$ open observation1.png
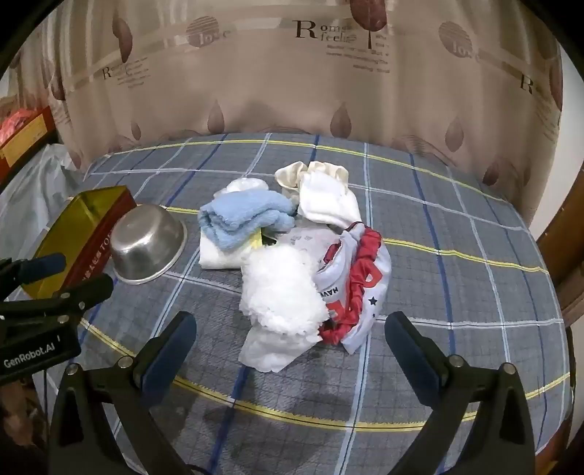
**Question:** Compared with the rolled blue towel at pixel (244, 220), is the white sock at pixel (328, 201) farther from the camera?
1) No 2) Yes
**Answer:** 2

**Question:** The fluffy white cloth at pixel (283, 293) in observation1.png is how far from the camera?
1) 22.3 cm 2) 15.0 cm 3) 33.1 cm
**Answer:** 2

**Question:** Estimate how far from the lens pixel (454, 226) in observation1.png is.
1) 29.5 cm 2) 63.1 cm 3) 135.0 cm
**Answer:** 1

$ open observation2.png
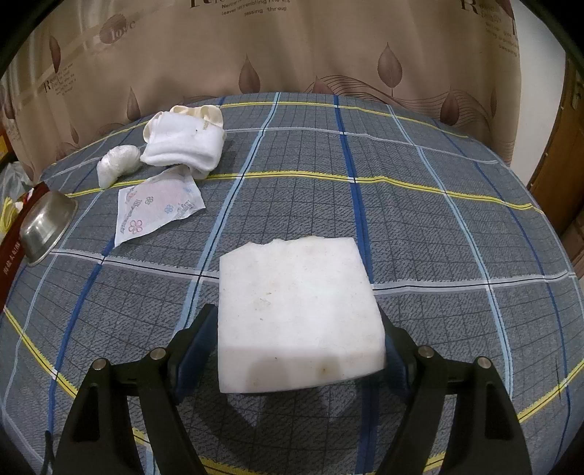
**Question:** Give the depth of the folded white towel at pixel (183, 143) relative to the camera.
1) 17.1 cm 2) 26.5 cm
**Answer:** 1

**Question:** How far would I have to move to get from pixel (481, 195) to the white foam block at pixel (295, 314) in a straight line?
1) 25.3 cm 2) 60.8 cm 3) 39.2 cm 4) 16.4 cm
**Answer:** 1

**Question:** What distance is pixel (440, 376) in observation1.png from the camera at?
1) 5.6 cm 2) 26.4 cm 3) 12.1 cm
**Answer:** 1

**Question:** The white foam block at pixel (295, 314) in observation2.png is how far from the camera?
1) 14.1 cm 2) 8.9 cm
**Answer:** 2

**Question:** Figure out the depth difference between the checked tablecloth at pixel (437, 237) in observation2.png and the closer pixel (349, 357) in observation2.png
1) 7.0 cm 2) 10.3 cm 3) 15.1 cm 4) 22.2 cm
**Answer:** 1

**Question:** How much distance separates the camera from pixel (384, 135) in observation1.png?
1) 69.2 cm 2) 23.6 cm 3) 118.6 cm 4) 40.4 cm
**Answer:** 4

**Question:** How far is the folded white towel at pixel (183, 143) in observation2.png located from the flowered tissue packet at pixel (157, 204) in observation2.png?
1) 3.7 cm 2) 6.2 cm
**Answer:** 2

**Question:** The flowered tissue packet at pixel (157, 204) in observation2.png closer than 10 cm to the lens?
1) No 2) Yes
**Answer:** 1

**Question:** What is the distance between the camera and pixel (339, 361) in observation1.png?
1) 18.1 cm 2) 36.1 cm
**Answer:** 1

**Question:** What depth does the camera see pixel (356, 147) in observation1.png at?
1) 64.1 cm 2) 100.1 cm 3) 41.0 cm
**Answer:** 3

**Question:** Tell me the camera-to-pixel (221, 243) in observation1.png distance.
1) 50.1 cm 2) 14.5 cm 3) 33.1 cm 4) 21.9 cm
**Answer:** 4

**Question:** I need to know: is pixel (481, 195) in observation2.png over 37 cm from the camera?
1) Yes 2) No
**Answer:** 2

